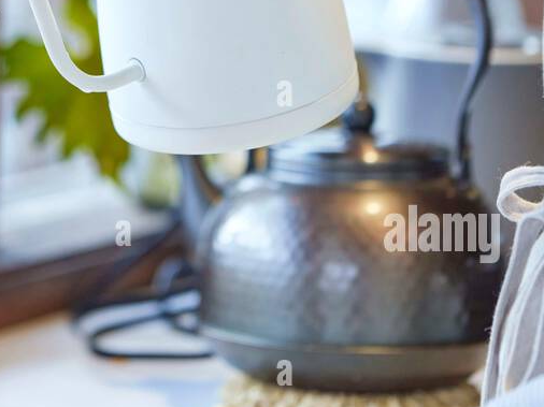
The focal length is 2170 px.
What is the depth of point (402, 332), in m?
1.336
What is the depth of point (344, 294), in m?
1.334
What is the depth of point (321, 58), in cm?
102.2
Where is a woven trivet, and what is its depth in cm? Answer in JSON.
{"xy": [338, 404], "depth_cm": 134.9}
